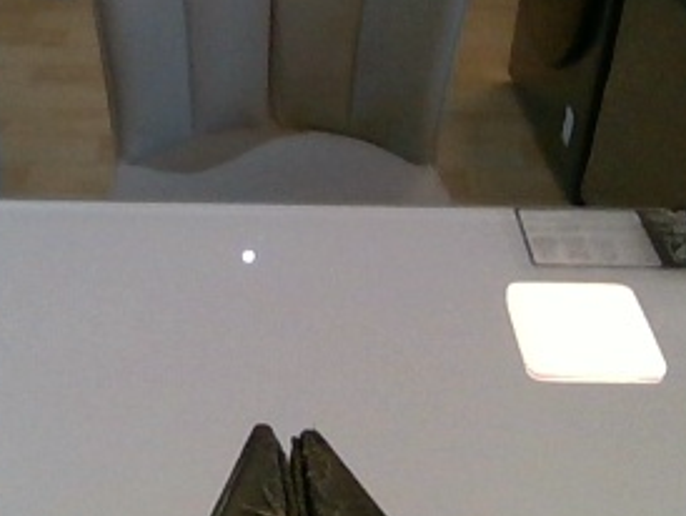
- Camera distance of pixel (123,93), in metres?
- 1.175 m or so.
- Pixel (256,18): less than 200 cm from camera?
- Yes.
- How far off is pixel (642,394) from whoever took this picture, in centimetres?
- Around 65.0 cm.
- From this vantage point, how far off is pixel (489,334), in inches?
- It's 27.0 in away.
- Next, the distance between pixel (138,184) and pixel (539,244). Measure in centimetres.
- The distance is about 58.6 cm.
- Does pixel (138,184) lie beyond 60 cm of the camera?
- Yes.
